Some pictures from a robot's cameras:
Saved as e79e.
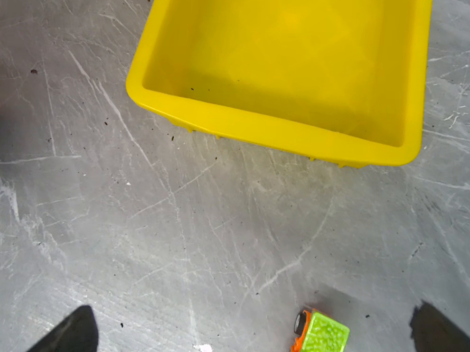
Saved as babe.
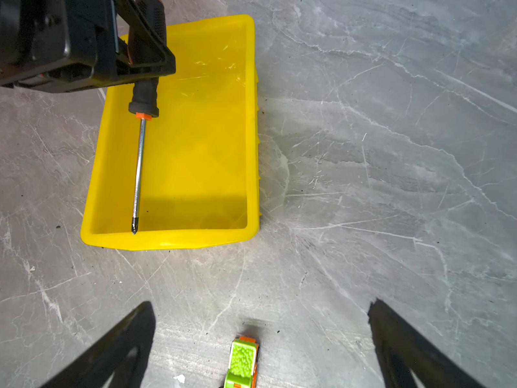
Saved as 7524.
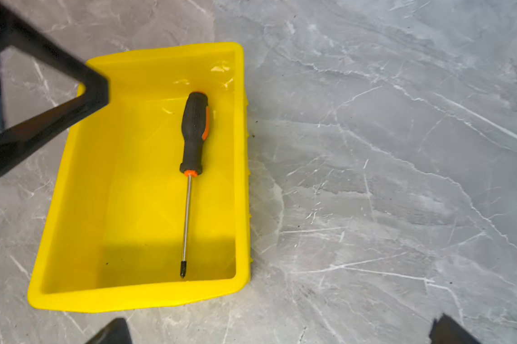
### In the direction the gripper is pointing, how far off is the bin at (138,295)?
Approx. 10.7 centimeters.

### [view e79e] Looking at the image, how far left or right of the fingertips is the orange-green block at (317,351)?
Right: 3.7 centimeters.

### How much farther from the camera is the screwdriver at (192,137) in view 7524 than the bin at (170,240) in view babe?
14.4 centimeters.

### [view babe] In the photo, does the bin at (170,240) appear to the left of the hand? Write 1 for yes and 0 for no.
1

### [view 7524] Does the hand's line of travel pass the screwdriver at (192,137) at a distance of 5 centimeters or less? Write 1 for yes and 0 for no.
0

